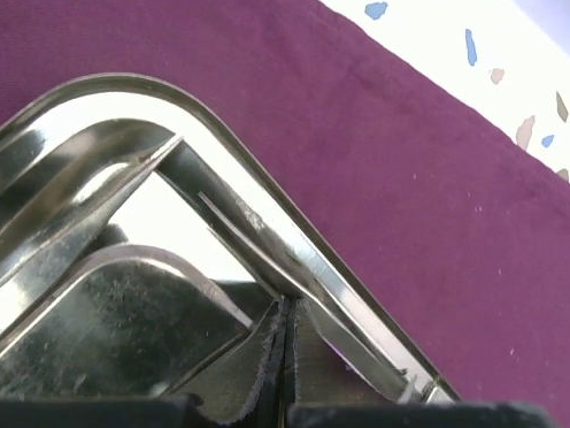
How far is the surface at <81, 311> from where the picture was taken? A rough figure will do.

13 centimetres

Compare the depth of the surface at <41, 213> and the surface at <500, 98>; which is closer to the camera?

The surface at <41, 213>

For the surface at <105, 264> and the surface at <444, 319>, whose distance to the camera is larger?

The surface at <444, 319>

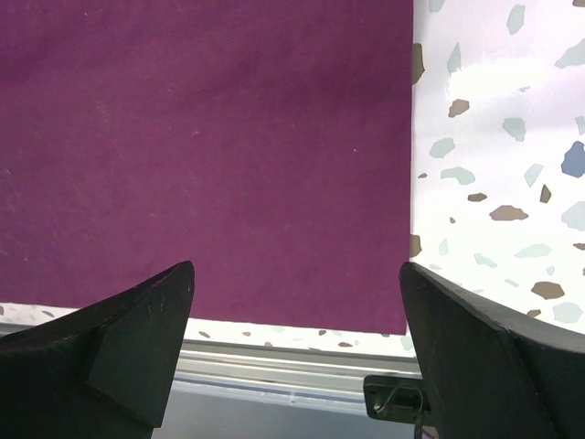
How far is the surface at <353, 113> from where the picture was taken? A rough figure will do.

20 centimetres

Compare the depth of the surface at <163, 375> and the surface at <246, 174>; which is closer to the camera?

The surface at <163, 375>

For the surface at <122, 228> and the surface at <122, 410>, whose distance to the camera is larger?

The surface at <122, 228>

